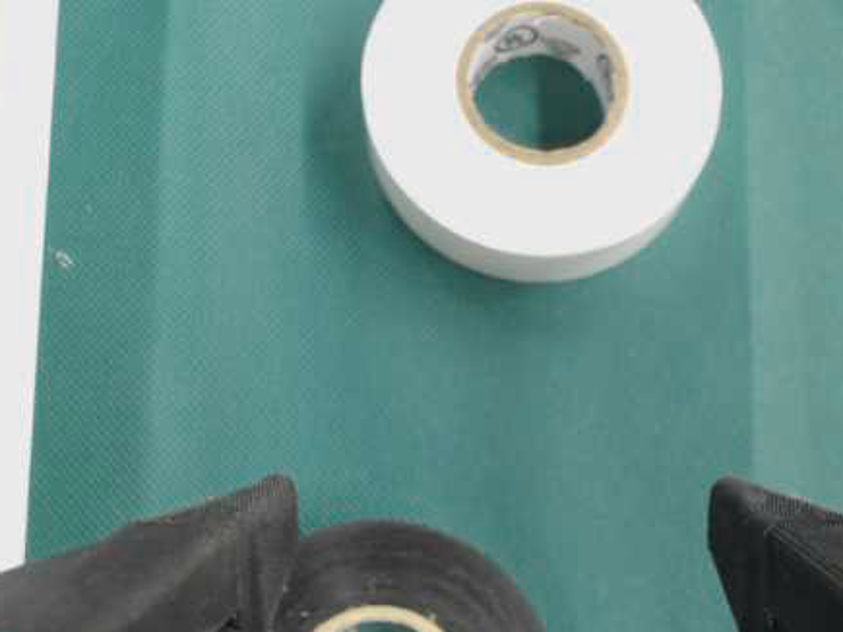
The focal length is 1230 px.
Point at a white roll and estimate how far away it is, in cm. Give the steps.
Location: (504, 208)
Endpoints: (371, 141), (714, 141)
Apparent span = 714 - 371 = 343 px
Physical span ≈ 7.1 cm
Distance from the camera = focal length · physical span / apparent span = 1230 · 7.1 / 343 = 25.5 cm
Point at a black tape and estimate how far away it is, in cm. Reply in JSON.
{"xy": [417, 570], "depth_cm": 24.2}
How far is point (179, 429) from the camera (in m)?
0.261
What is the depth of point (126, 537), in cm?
13.2
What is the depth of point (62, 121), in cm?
27.1
